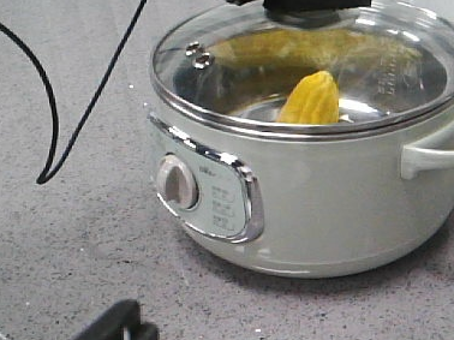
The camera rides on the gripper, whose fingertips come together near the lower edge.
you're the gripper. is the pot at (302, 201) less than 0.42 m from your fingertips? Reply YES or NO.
YES
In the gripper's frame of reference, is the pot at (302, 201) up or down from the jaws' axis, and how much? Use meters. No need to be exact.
0.07 m down
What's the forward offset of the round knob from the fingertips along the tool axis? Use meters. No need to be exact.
0.28 m
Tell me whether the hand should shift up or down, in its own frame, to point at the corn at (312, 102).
down
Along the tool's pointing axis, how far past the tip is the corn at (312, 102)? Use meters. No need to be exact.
0.37 m
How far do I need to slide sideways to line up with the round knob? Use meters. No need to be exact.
0.09 m to the left
